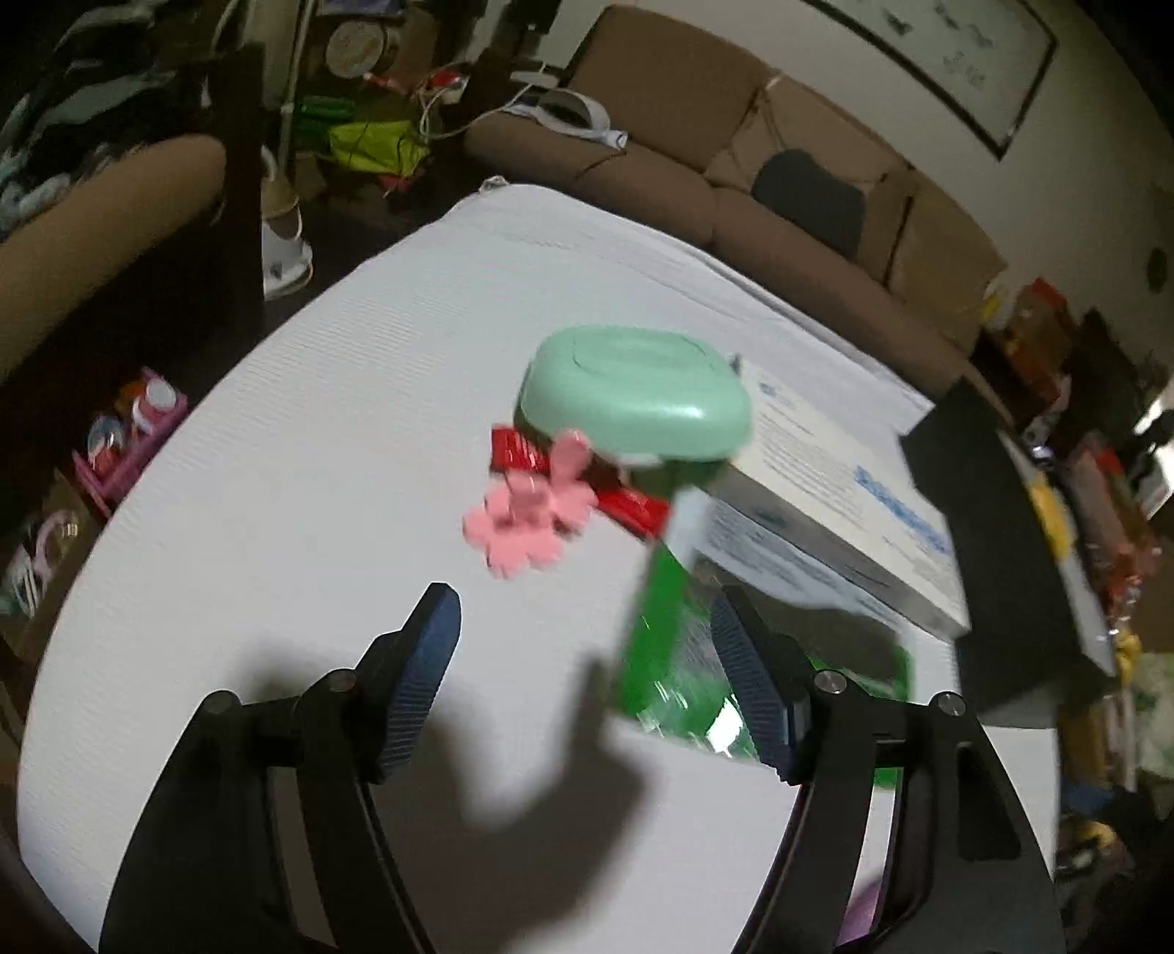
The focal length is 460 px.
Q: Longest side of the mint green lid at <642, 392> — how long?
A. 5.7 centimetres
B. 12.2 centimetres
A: B. 12.2 centimetres
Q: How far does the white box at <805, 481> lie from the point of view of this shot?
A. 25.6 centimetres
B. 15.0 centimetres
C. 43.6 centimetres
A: A. 25.6 centimetres
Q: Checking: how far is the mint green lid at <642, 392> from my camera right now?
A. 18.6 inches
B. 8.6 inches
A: B. 8.6 inches
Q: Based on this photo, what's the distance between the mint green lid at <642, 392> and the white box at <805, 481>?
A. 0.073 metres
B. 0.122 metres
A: B. 0.122 metres
